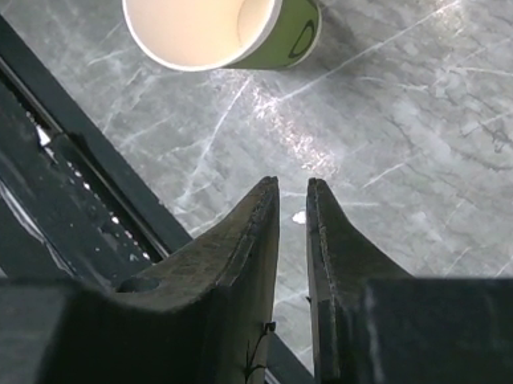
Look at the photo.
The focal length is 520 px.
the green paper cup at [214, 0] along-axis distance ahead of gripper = 193 millimeters
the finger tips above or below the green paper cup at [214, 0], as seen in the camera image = below
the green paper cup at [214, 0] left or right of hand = left
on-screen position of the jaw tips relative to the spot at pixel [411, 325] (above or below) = above
